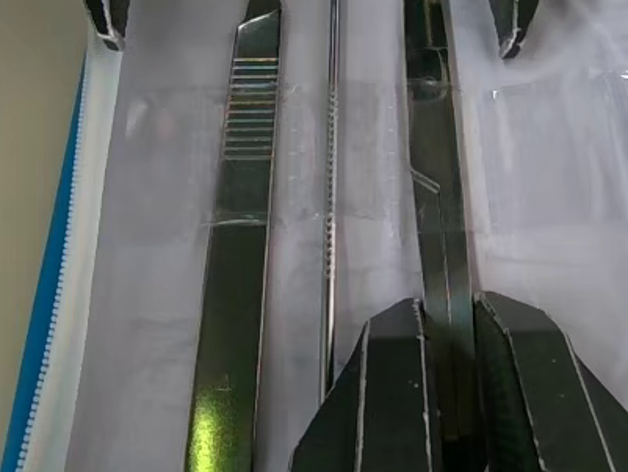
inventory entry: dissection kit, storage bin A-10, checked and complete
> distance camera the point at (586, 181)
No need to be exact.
11cm
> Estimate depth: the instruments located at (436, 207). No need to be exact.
11cm
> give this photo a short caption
metal tools in clear sleeves
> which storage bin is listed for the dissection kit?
the dissection kit is listed in storage bin A-10.
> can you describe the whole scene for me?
a few slim, shiny metal tools lie side by side under clear plastic on a pale backing. a blue edge with white teeth runs down the left side, and dark angular gripper fingers reach in from the bottom.
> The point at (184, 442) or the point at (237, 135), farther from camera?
the point at (237, 135)
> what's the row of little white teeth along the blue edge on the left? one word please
zipper
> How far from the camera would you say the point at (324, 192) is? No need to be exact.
11cm
